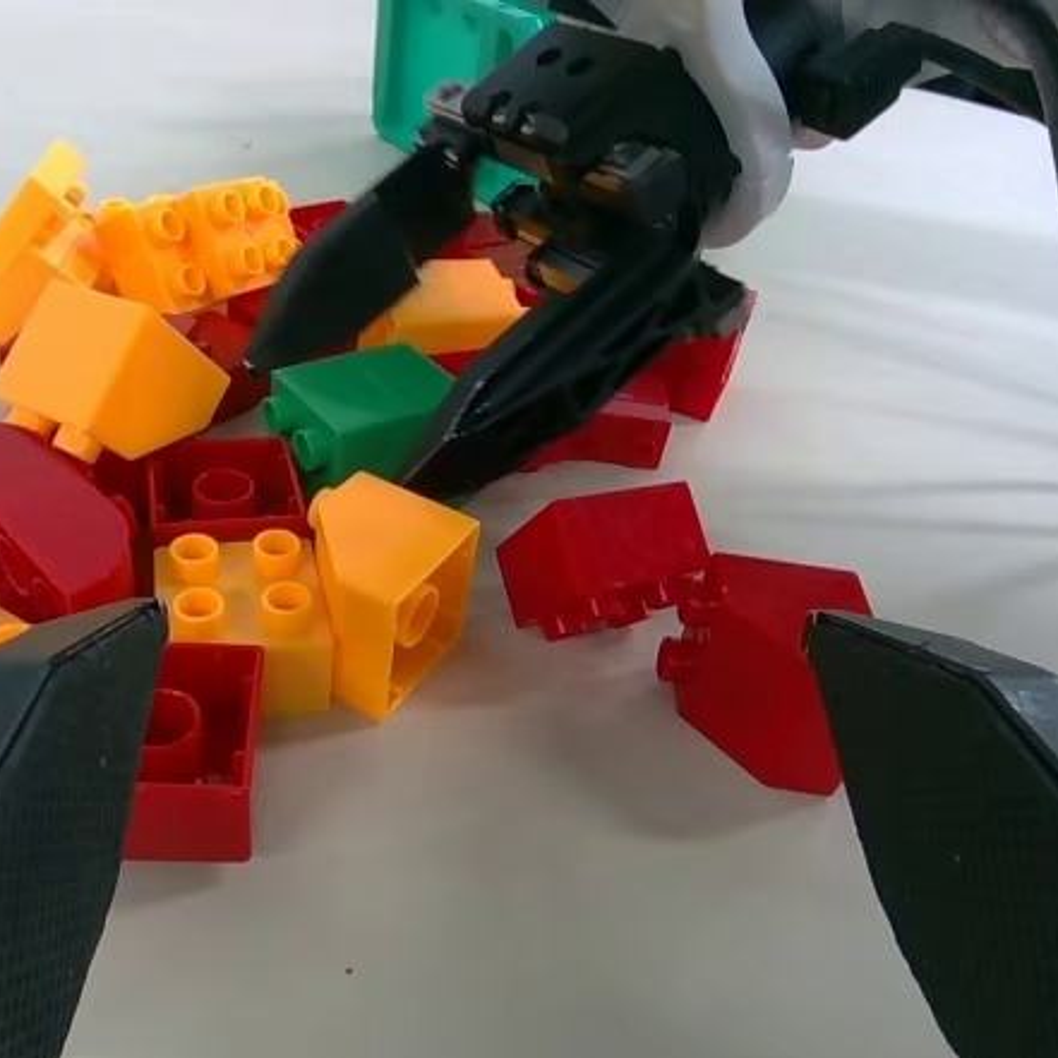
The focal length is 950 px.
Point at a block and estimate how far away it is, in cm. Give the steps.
Location: (373, 413)
Endpoints: (273, 433), (443, 402)
Size in the image = sqrt((443 - 273)**2 + (433 - 402)**2) = 173 px
Physical size ~ 3.7 cm
Distance = focal length * physical size / size in the image = 950 * 3.7 / 173 = 20.3 cm
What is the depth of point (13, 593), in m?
0.17
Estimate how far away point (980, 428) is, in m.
0.29
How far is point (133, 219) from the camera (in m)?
0.23
